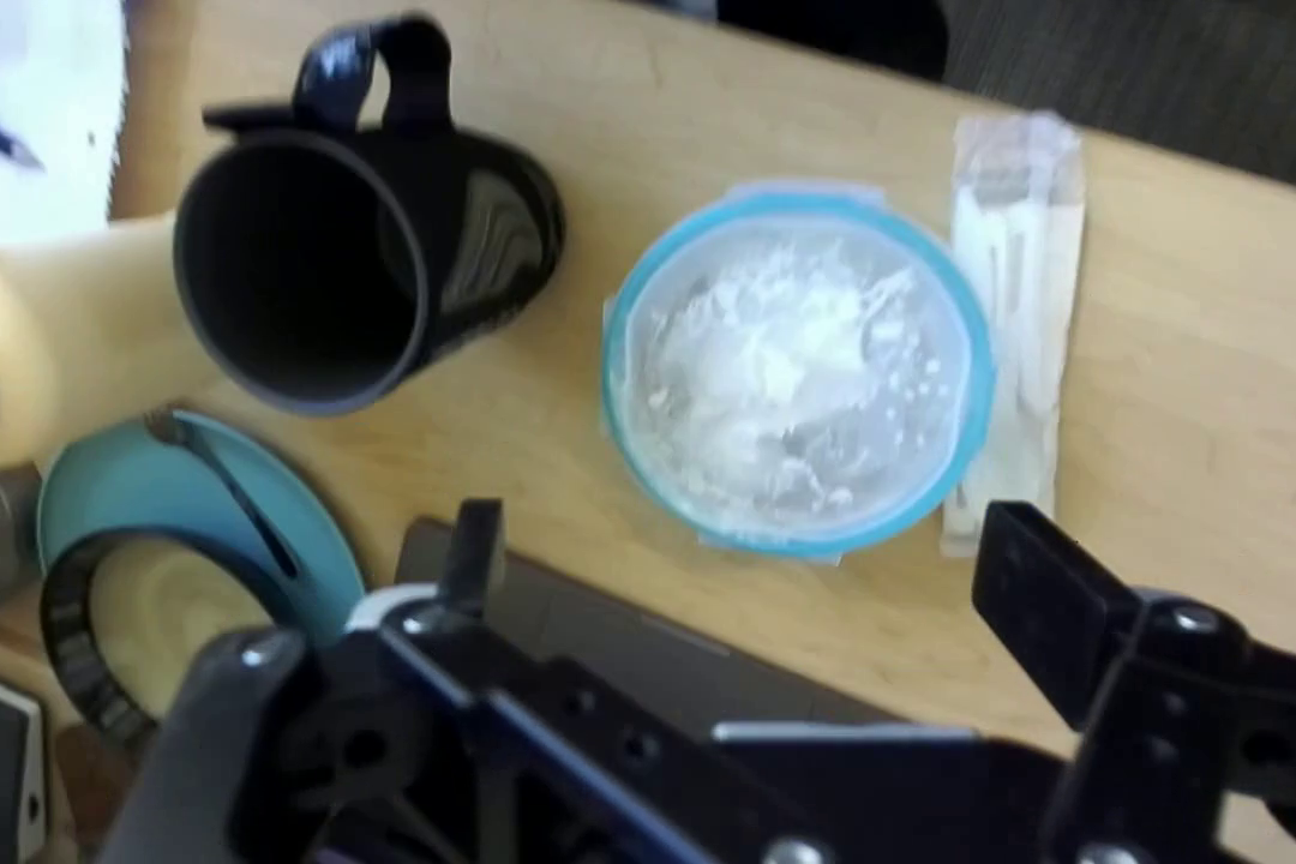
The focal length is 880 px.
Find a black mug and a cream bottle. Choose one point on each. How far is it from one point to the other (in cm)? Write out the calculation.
Black mug: at (303, 271), depth ≈ 37.9 cm
Cream bottle: at (76, 335), depth ≈ 35.3 cm
Offset across the image ≈ 8.8 cm
Depth offset = 37.9 − 35.3 = 2.6 cm
Straight-line distance = √(offset across the image² + depth offset²) = √(8.8² + 2.6²) = 9.2 cm
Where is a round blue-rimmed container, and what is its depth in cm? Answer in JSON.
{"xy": [796, 372], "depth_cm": 39.7}
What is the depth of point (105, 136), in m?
0.494
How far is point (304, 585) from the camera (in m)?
0.569
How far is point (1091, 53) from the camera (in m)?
1.048
